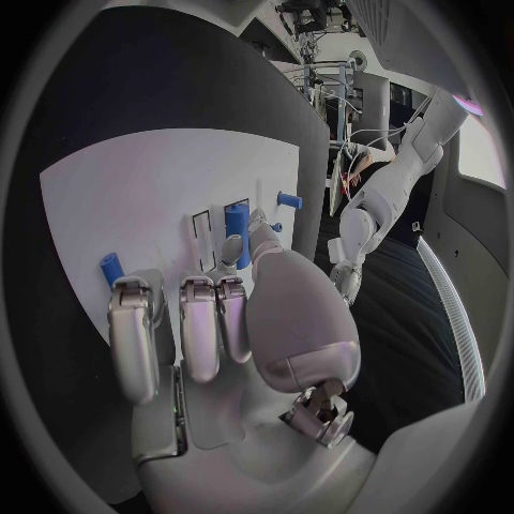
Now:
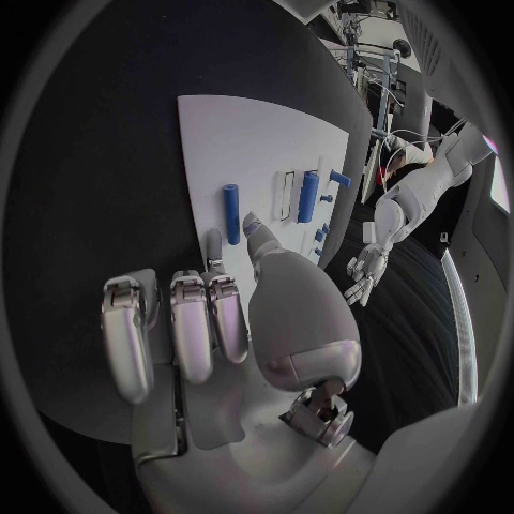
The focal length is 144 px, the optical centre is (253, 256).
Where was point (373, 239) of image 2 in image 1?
[341, 257]
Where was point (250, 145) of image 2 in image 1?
[135, 195]
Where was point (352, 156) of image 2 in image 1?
[309, 172]
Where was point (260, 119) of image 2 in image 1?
[147, 157]
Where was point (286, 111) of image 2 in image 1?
[190, 136]
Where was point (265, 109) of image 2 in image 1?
[153, 143]
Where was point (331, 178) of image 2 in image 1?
[279, 202]
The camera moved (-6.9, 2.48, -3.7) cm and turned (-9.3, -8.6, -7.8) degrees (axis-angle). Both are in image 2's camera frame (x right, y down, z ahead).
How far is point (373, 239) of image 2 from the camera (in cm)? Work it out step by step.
Match in image 1: (341, 257)
Lens distortion: too large to triangulate
Estimated depth ≈ 31.3 cm
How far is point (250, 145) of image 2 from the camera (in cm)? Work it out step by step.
Match in image 1: (135, 195)
Lens distortion: too large to triangulate
Estimated depth ≈ 12.8 cm
